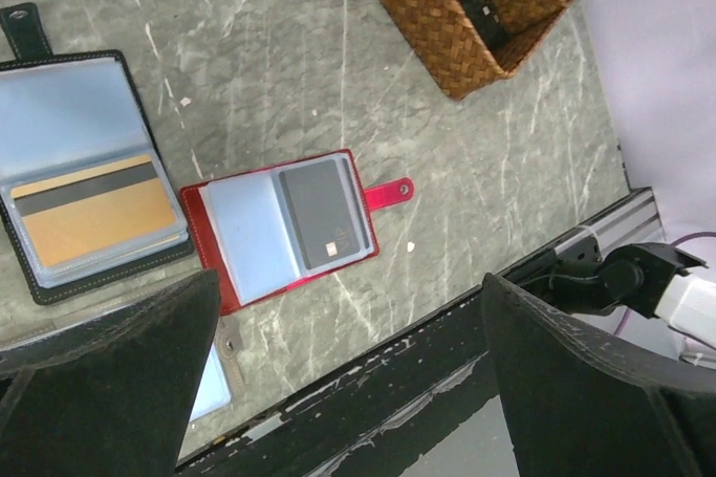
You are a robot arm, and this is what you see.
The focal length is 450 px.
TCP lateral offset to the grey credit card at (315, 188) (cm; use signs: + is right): -4.1
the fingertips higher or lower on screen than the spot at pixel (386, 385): higher
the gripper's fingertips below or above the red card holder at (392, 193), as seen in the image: below
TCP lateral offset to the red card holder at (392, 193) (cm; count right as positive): +2.8
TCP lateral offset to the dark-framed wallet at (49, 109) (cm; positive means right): -20.4
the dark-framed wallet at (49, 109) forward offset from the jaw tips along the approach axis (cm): 16.3
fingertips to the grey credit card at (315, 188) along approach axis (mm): 193
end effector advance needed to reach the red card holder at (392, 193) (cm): 21.9
